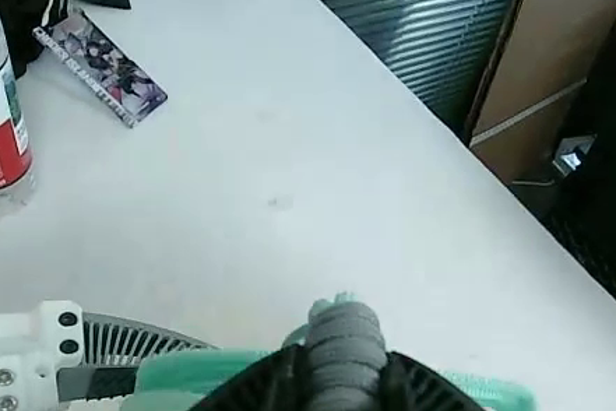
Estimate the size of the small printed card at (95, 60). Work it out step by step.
Real span ≈ 9.6 cm
Endpoints: (57, 23), (150, 112)
Span in pixels = √((150 - 57)² + (112 - 23)²) = 129 px
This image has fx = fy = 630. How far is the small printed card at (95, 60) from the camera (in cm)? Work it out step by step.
Depth = focal length · real span / span in pixels = 630 · 9.6 / 129 = 46.9 cm
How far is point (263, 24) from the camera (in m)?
0.607
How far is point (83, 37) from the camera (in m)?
0.500
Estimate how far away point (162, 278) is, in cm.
43.6
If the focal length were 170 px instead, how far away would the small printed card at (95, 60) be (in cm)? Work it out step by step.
Depth = focal length · real span / span in pixels = 170 · 9.6 / 129 = 12.7 cm
